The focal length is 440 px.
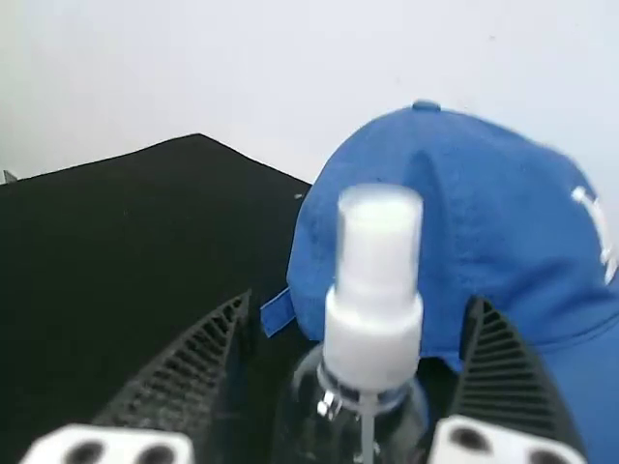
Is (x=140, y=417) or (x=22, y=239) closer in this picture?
(x=140, y=417)

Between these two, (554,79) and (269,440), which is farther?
(554,79)

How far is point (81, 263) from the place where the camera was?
0.988 feet

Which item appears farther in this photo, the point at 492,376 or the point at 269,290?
the point at 269,290

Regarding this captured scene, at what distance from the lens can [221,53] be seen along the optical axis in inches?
18.18

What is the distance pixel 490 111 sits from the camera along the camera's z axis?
14.25 inches

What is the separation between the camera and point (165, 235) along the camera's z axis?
1.097 feet

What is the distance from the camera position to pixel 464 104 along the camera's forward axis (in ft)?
1.212

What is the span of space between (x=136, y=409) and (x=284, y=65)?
0.390 m

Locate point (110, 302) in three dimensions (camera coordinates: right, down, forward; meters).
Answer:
(-0.118, 0.046, 0.271)

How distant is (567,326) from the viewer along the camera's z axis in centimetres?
21.3

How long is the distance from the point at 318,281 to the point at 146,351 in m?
0.101

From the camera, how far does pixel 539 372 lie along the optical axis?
0.298 ft

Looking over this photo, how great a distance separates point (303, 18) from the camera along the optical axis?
392mm

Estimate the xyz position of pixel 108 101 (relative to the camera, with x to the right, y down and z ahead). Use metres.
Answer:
(-0.274, -0.176, 0.622)

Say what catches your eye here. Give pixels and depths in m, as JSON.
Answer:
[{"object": "blue fabric cap", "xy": [463, 223], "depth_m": 0.213}]

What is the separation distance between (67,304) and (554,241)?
0.272 m

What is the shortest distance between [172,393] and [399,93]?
354mm
